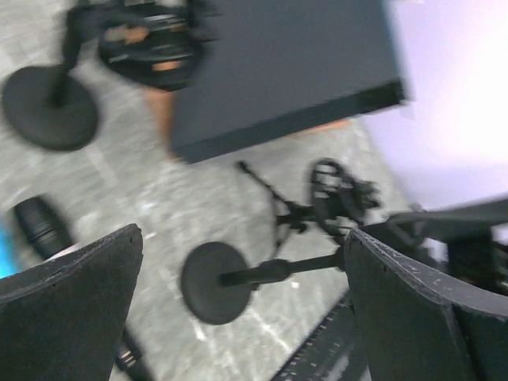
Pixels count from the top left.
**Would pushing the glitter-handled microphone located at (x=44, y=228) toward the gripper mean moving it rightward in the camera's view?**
Yes.

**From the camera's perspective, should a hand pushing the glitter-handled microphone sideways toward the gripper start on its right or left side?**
Left.

